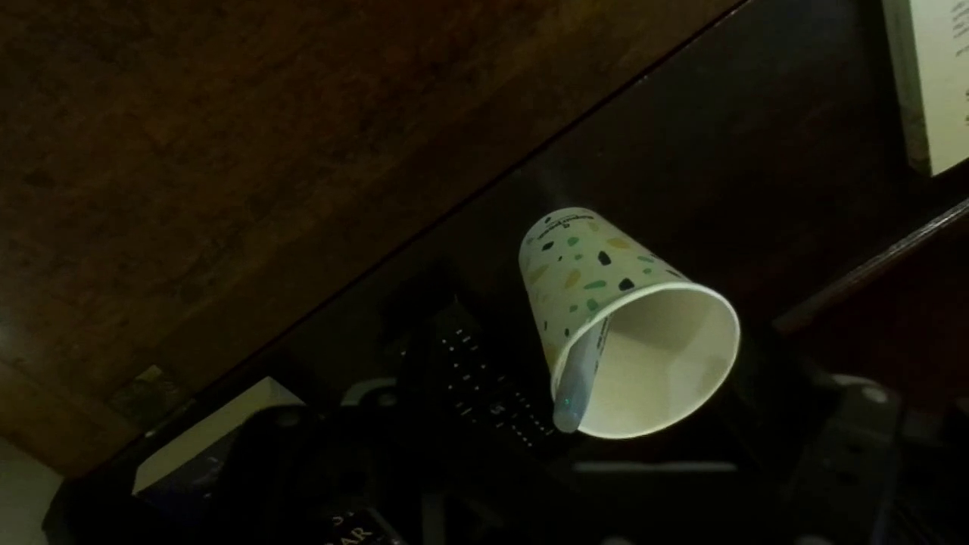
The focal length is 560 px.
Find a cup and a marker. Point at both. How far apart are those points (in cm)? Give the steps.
Cup: at (593, 275), depth ≈ 25.2 cm
Marker: at (573, 392), depth ≈ 23.8 cm
Gap in the image plane ≈ 5.2 cm
Depth gap = 25.2 − 23.8 = 1.4 cm
Straight-line distance = √(gap in the image plane² + depth gap²) = √(5.2² + 1.4²) = 5.4 cm
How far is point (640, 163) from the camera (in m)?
0.320
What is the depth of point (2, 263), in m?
0.278
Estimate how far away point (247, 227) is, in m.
0.292
